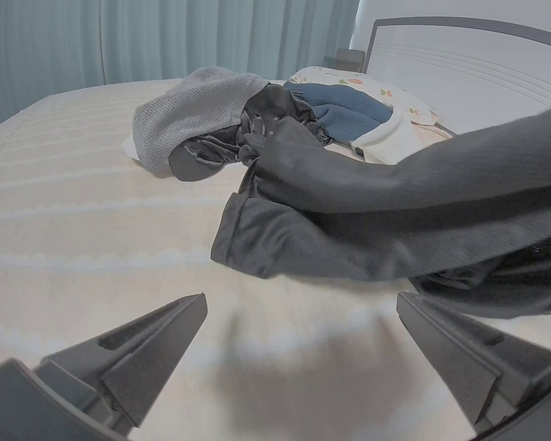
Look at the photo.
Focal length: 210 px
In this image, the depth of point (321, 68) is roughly 0.832 meters.
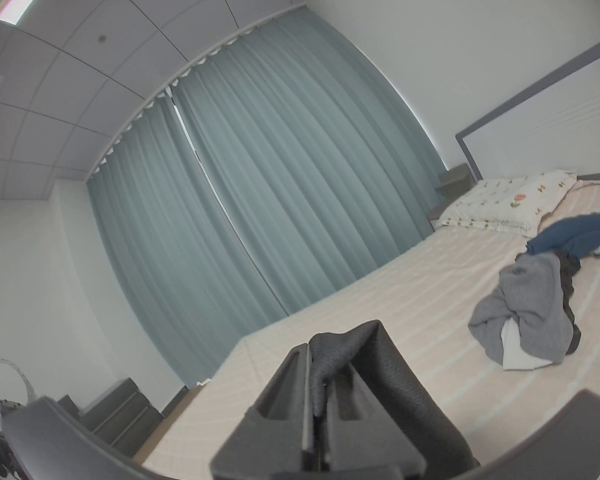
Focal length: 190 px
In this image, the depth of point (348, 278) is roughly 1.417 meters.
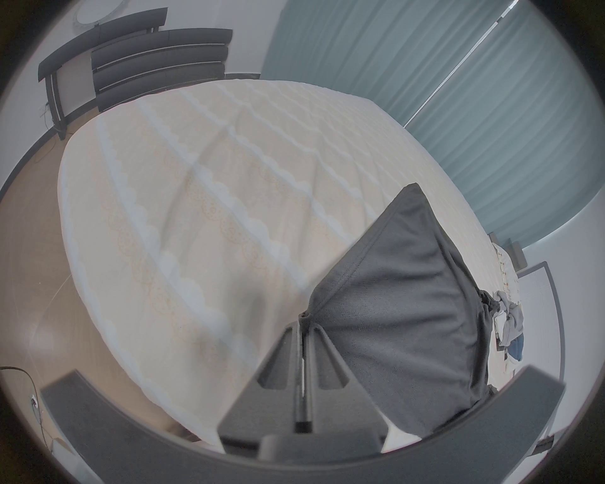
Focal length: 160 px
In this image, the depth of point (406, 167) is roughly 0.397 meters.
